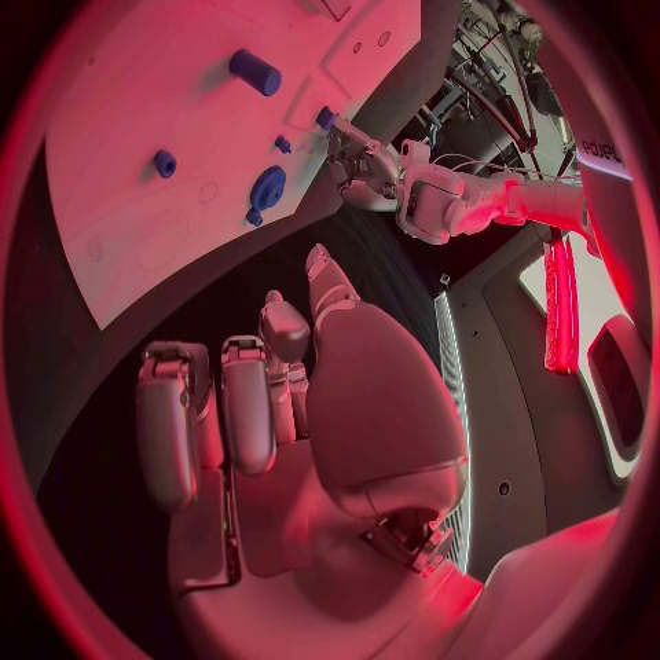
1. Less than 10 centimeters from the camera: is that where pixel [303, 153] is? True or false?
false
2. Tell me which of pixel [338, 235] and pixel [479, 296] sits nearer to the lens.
pixel [338, 235]
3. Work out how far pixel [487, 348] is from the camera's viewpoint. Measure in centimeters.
139
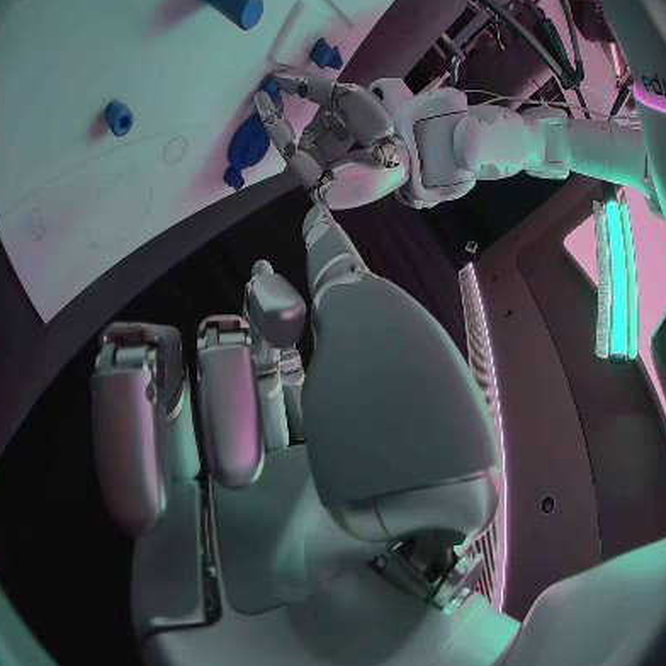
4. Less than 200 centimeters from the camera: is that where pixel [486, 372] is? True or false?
true
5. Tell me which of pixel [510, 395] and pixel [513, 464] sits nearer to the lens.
pixel [513, 464]
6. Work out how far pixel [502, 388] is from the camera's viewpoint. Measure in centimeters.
139
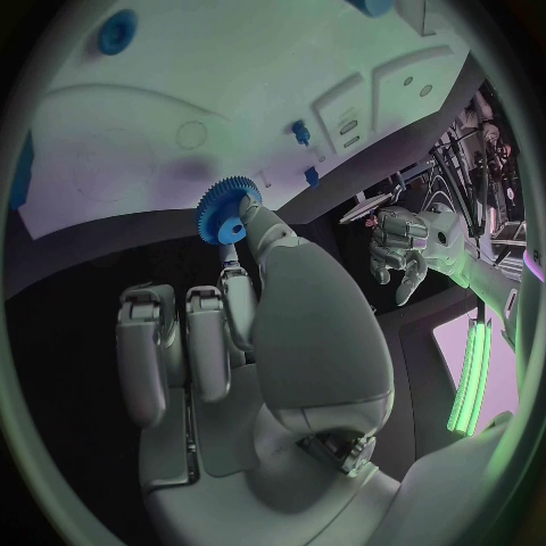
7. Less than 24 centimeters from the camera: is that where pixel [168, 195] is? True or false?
true
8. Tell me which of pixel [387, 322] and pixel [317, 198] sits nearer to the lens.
pixel [317, 198]
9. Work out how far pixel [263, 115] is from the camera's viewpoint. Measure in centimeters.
10
